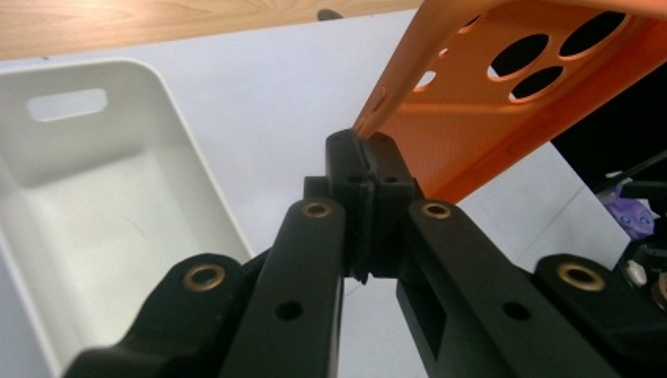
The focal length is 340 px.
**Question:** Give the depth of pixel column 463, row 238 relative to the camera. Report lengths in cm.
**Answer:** 7.1 cm.

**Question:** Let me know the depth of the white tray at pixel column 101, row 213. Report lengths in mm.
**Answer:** 246 mm.

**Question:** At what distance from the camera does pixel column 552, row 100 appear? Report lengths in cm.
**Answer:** 14.9 cm.

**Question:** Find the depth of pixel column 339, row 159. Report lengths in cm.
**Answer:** 10.3 cm.

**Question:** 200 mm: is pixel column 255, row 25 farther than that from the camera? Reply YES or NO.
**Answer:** YES.

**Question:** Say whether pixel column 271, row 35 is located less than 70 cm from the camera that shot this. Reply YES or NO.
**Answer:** YES.

